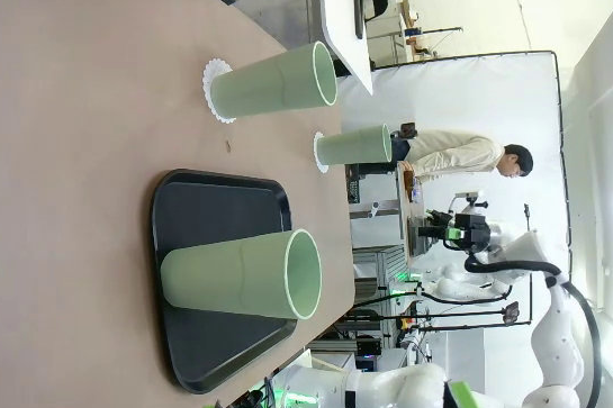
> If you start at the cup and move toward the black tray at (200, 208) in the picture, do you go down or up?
up
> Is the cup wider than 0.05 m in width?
Yes.
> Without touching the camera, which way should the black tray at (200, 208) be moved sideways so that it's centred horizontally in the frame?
right
